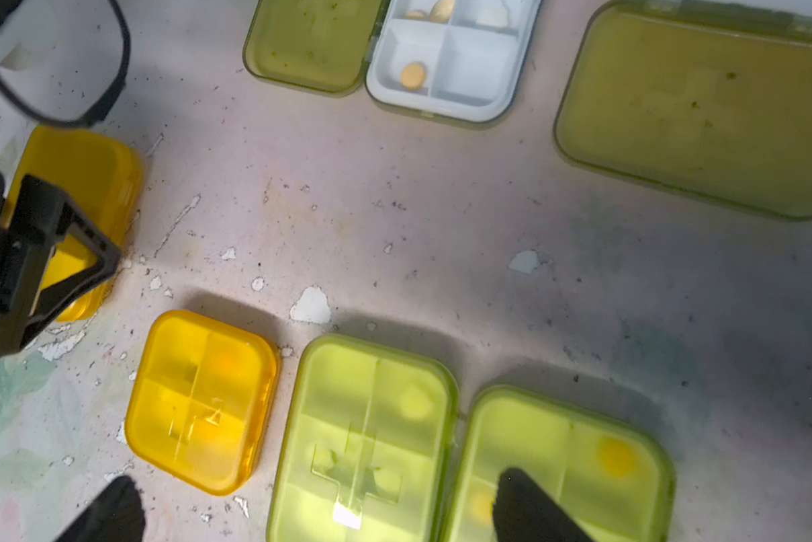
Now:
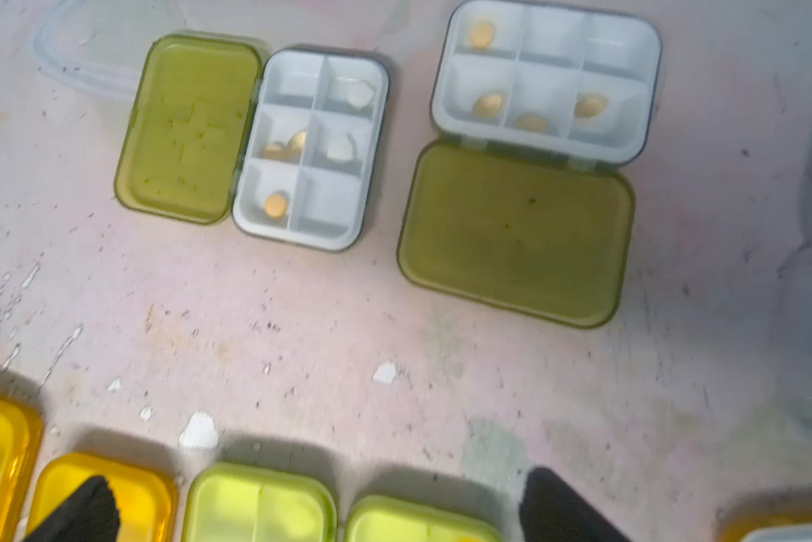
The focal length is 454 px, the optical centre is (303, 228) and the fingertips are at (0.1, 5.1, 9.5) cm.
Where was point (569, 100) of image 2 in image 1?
out of view
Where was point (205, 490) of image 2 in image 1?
[317, 358]
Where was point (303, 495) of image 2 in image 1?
[425, 373]
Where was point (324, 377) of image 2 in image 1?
[452, 261]
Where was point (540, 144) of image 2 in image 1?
[754, 2]
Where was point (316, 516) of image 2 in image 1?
[436, 399]
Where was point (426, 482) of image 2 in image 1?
[565, 382]
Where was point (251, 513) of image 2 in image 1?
[366, 385]
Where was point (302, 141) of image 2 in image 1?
[449, 7]
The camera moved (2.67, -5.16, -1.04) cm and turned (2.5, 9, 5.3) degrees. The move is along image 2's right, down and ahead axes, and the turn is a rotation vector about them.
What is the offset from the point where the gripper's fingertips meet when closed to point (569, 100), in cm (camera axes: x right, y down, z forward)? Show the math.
Match in image 1: out of view, so can't triangulate
Depth by eye ≈ 21.6 cm
Right of the camera ≈ 12.7 cm
Down from the camera ≈ -5.7 cm
From the fingertips = (right, down, depth) - fingertips = (12.7, -5.7, 21.6) - (0.1, 5.1, 9.5) = (12.6, -10.8, 12.1) cm
Would the fingertips close on that exact spot? no
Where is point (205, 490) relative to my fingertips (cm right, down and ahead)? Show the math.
Match in image 1: (317, 358)
Lens distortion: small, but non-square pixels can throw off triangulation
Depth by eye ≈ 21.4 cm
Right of the camera ≈ -4.6 cm
Down from the camera ≈ 11.5 cm
From the fingertips = (right, down, depth) - fingertips = (-4.6, 11.5, 21.4) - (0.1, 5.1, 9.5) = (-4.7, 6.4, 11.9) cm
Would the fingertips close on that exact spot? no
